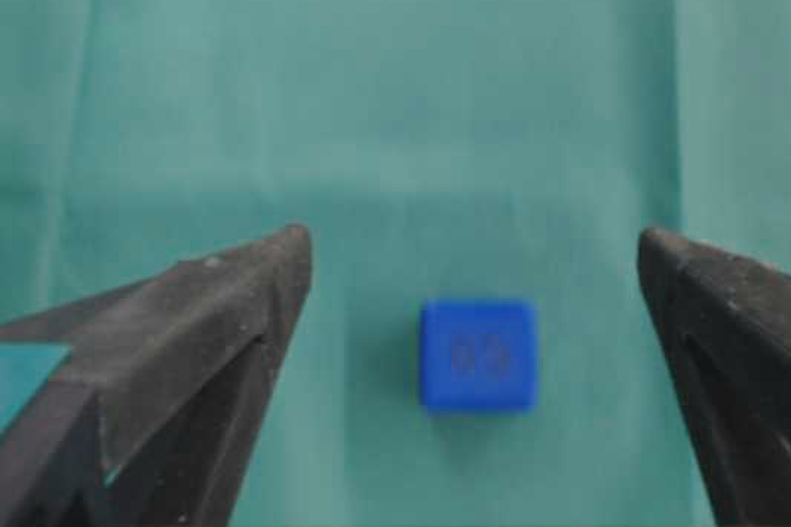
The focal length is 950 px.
How wide should I open the fingers to get around the blue block, in centimeters? Round it. Leave out the unit. 4
Estimate the camera's range to the blue block. Report lengths in centimeters. Round it. Leave out the unit. 32
